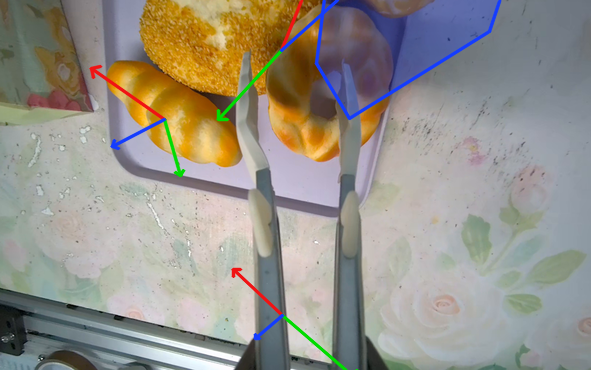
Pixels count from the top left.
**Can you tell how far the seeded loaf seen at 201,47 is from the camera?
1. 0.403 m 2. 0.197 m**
2

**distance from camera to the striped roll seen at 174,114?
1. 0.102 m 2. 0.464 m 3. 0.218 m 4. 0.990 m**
3

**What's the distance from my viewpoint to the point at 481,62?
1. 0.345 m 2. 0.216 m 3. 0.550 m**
2

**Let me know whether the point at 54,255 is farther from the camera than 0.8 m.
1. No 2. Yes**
1

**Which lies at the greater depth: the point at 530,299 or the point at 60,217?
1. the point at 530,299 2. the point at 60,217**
2

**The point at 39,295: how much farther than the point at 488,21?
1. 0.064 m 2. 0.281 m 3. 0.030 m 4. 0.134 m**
4

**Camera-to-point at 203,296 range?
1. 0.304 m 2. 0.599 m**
1

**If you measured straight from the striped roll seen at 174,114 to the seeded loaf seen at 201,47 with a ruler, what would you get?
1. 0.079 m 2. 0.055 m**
2

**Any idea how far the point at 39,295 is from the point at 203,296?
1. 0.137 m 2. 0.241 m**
2

